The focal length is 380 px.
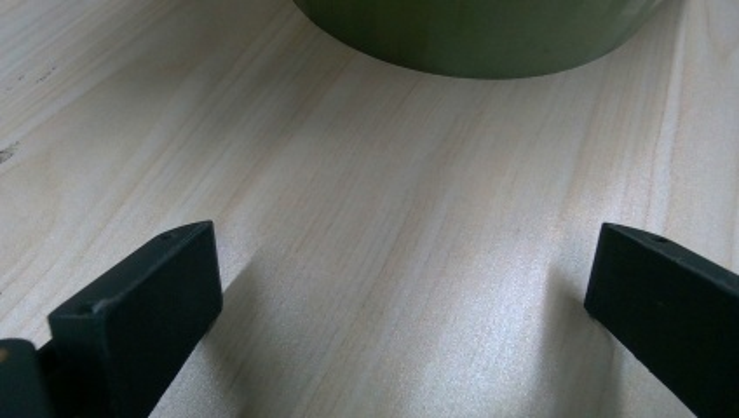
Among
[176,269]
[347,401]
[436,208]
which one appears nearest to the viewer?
[176,269]

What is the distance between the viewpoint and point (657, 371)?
70 mm

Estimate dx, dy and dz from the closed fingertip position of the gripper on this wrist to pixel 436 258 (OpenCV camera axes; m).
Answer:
(0.009, 0.006, -0.009)

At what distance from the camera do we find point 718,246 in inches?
4.23

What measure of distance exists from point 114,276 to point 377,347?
0.195 feet

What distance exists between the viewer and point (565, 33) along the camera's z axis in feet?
0.397

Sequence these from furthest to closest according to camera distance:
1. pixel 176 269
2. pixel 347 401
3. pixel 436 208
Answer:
pixel 436 208, pixel 347 401, pixel 176 269

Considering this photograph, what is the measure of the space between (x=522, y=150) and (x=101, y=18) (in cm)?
16.6

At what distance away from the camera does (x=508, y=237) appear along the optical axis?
0.108 meters

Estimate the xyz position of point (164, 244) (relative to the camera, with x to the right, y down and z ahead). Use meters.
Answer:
(-0.039, 0.007, 0.071)

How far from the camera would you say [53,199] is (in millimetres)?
111

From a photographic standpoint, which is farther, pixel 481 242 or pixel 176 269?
pixel 481 242

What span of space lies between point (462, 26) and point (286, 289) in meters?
0.095

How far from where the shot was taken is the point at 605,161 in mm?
120

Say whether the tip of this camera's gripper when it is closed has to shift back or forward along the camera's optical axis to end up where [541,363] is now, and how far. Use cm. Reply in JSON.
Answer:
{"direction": "back", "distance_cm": 2.1}

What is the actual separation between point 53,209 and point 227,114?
2.28 inches

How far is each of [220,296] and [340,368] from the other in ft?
0.111

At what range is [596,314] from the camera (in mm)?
92

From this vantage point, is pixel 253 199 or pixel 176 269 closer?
pixel 176 269

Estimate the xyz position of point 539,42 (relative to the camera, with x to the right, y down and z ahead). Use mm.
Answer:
(55, -54, 122)

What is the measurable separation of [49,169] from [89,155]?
1.2 cm

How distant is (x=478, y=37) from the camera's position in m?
0.120

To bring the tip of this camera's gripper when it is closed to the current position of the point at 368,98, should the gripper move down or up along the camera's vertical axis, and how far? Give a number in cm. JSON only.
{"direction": "up", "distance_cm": 4.6}

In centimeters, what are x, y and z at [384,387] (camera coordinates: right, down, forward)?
(0.3, 4.3, 9.0)

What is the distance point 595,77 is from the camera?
13.7cm

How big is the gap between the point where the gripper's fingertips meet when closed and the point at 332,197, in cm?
2.3
